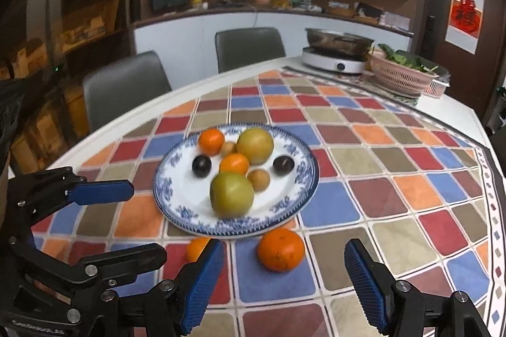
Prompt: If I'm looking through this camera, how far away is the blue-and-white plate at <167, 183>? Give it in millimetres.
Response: Estimated at 253 mm.

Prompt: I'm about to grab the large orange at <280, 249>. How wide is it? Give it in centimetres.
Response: I'd estimate 4.1 cm.

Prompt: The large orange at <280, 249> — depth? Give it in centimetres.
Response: It's about 17.6 cm away.

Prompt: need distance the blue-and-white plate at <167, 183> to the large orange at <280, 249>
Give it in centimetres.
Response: Best guess: 17.3 cm.

